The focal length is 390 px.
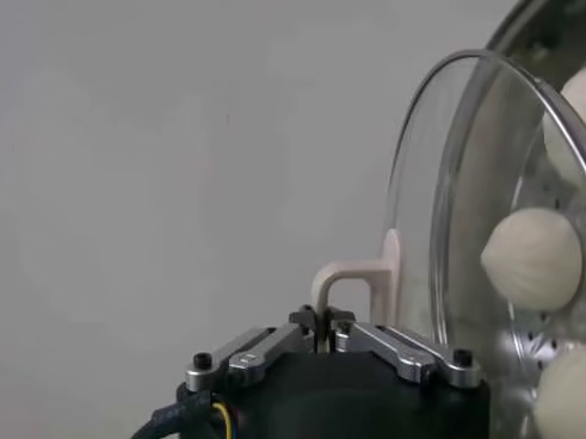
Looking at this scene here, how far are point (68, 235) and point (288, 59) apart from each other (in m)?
0.389

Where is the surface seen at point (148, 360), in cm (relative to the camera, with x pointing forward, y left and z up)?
(54.6, 20.1, -19.7)

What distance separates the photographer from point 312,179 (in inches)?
21.32

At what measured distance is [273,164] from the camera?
541mm

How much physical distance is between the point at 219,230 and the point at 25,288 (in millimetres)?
281

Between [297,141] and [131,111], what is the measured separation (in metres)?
0.232

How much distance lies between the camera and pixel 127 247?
0.545 meters

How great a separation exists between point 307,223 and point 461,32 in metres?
0.338

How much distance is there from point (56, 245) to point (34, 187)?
85 mm

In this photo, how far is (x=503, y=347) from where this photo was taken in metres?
0.326

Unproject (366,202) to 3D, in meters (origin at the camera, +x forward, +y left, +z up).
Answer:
(0.541, -0.102, 0.024)

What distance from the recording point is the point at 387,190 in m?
0.539

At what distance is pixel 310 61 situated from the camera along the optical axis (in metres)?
0.539

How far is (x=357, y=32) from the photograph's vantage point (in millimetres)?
538

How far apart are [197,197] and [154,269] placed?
0.116 m

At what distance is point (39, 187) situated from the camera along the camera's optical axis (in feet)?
1.788

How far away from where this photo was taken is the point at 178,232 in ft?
1.787

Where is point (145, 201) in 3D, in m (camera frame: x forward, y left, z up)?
(0.544, 0.204, 0.025)
